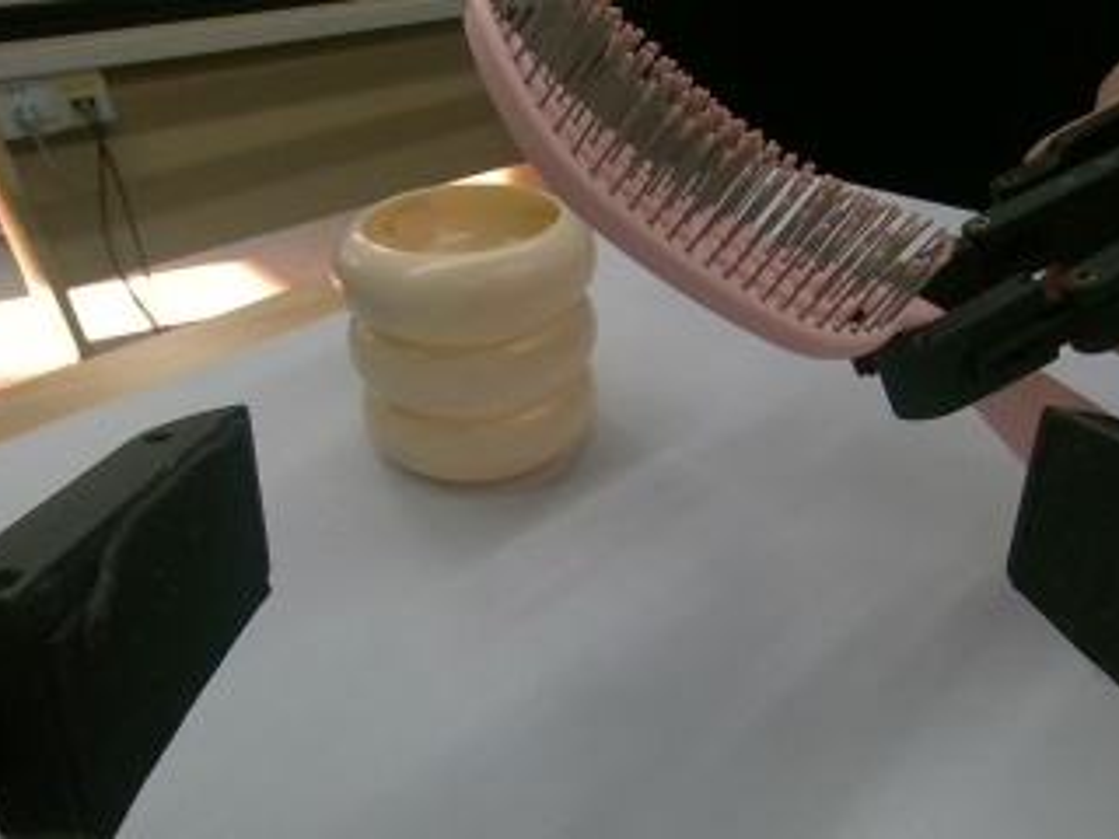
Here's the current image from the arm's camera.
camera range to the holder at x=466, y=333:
27.2 centimeters
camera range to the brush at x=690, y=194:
15.7 centimeters
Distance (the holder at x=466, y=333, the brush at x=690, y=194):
13.1 centimeters
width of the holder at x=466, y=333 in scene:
9.9 centimeters
